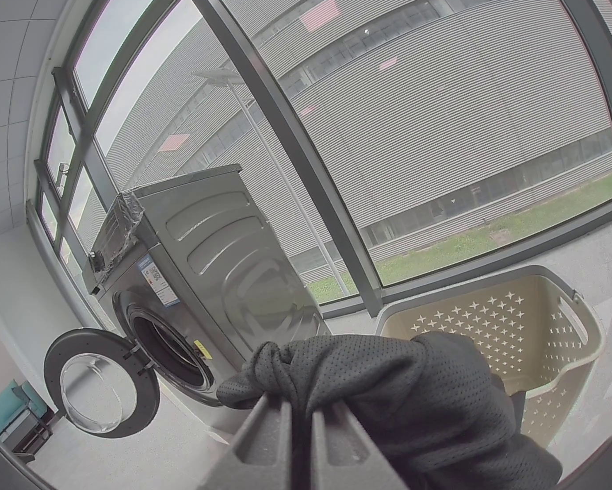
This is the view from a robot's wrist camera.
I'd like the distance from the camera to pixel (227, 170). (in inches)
It's roughly 24.7 inches from the lens.
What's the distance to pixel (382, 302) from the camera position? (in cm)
About 104.8 centimeters.
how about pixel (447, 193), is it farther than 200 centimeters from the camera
nope
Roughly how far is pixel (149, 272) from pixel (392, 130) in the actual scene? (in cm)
Close to 95.6 centimeters.
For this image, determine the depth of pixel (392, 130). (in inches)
About 33.5 inches from the camera.
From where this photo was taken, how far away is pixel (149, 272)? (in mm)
Somewhere near 390 millimeters.
